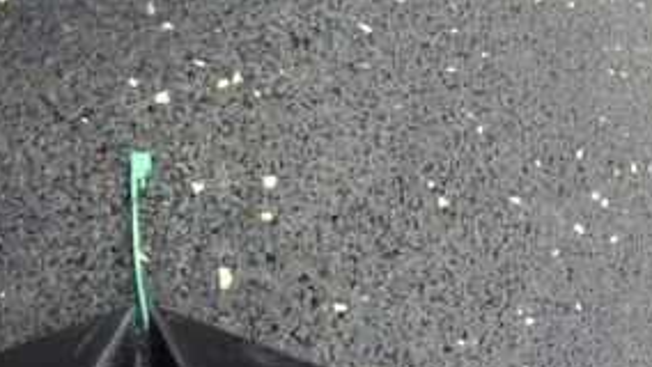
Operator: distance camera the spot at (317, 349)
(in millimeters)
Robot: ~154 mm
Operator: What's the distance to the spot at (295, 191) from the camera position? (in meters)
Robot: ~0.163 m
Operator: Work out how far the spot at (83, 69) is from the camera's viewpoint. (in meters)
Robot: ~0.151 m
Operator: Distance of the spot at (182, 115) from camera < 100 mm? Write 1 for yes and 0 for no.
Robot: 0
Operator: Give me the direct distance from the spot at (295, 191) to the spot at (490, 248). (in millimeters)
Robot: ~76 mm
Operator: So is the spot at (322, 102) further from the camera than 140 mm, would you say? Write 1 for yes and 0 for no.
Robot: 1
